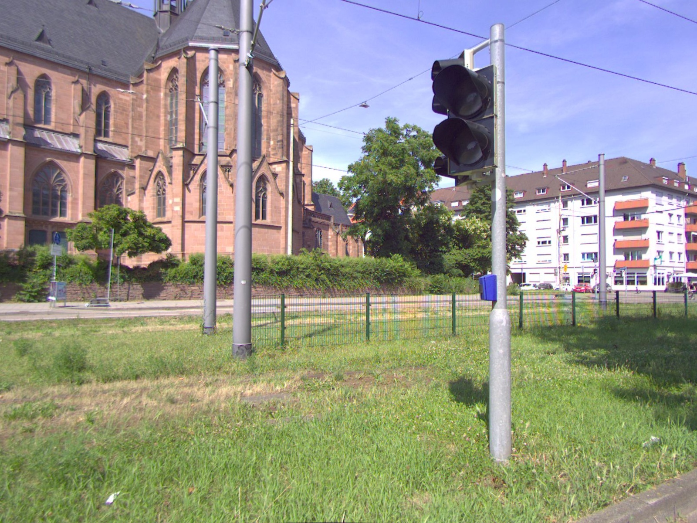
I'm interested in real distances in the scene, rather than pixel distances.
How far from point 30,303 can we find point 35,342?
15.6 metres

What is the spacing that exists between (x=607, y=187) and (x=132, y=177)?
67525 mm

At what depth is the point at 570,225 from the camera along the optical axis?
239 feet

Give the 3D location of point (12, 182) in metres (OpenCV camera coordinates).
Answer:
(-26.07, -5.85, 32.22)

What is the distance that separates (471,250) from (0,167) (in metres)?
44.1

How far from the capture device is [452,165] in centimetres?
340

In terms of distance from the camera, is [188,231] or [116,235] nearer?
[116,235]

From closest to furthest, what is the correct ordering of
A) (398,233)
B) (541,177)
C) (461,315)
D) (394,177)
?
(461,315), (394,177), (398,233), (541,177)

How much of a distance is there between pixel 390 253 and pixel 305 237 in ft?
57.7

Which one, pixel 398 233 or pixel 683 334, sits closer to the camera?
pixel 683 334

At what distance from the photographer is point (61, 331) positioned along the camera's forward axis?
11.6 metres

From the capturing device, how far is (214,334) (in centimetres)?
1100

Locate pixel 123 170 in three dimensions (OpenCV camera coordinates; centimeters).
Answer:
(-2099, -814, 3909)

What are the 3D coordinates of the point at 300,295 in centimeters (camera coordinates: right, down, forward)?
(-368, 248, 3240)

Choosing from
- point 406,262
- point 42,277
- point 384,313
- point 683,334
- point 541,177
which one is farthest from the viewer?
point 541,177

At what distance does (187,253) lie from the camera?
28.0 m

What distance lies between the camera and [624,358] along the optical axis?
771 centimetres

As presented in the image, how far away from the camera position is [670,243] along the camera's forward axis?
69661 mm

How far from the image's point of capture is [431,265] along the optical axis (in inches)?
1931

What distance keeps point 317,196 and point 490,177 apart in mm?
67229

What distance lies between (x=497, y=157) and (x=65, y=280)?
2696 cm

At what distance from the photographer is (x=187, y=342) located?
31.6 feet

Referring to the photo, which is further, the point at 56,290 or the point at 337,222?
the point at 337,222
